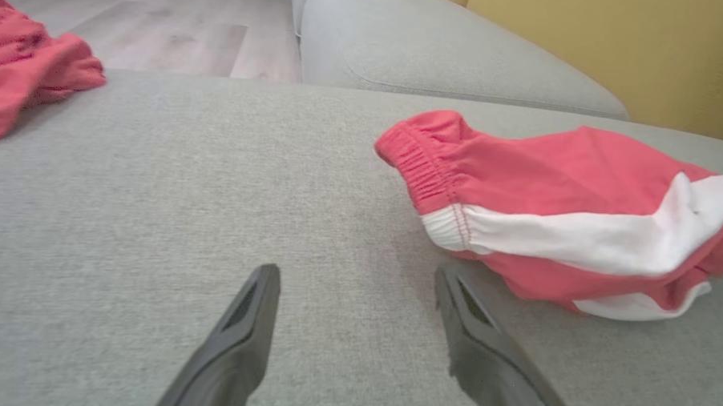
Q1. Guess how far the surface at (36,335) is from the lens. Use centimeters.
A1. Roughly 14.4 centimeters from the viewpoint.

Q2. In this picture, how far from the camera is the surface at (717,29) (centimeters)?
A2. Around 65.0 centimeters.

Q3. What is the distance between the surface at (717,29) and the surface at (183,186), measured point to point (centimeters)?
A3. Approximately 85.1 centimeters.

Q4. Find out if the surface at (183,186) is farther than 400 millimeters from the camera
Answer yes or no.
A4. no

